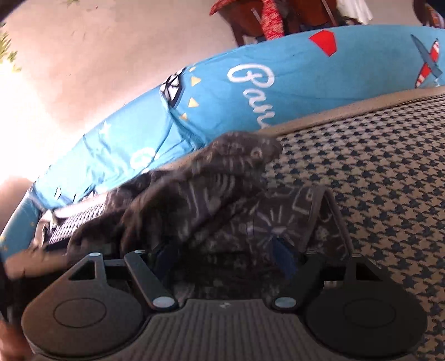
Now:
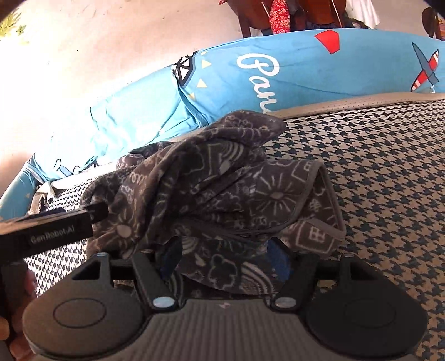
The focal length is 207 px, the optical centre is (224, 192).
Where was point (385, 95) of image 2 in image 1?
[389, 95]
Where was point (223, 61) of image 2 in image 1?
[213, 76]
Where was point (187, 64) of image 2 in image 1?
[176, 83]
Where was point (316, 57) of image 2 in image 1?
[312, 62]
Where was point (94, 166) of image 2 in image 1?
[93, 194]
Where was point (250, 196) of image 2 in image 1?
[248, 234]
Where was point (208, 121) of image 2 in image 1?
[203, 142]
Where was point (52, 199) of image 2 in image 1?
[55, 228]
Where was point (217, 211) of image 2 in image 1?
[213, 253]
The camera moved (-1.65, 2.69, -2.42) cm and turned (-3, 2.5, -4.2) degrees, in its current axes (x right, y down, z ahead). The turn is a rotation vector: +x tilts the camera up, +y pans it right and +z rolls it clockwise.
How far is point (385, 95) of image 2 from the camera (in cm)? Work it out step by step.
Match in image 1: (389, 95)
Lens distortion: too large to triangulate
Estimated depth ≈ 31.6 cm
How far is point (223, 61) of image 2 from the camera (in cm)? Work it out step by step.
Match in image 1: (213, 76)
Lens distortion: too large to triangulate
Estimated depth ≈ 35.7 cm
